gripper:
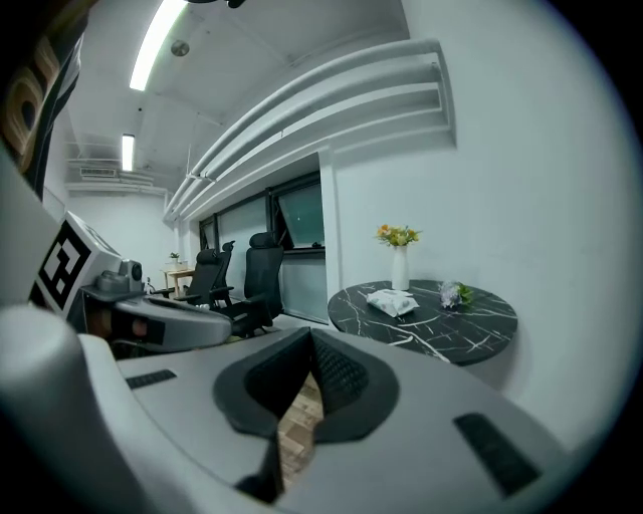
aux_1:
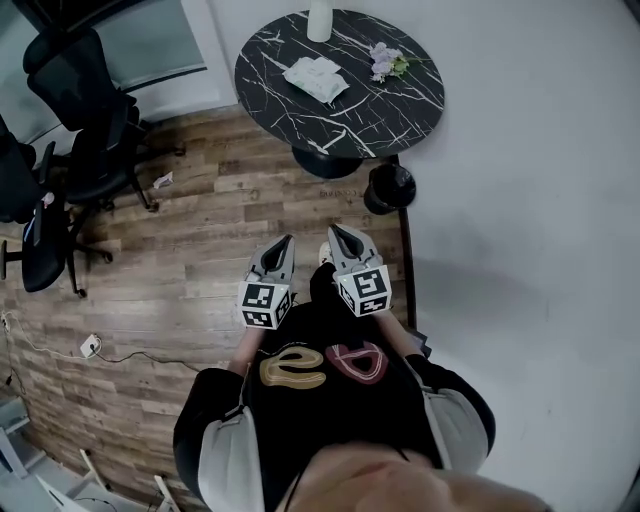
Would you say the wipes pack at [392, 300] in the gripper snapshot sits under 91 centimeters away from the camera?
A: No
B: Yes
B
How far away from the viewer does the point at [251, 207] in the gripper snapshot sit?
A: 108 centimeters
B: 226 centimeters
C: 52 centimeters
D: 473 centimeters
B
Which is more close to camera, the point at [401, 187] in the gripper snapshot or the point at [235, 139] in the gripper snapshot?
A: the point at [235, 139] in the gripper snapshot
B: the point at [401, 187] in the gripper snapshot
B
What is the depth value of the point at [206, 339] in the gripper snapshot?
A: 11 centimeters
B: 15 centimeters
A
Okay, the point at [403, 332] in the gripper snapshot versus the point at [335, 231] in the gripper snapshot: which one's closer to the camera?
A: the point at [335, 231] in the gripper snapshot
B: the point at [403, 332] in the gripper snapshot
B
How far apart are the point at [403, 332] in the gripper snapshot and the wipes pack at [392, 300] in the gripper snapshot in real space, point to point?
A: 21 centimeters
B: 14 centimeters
B
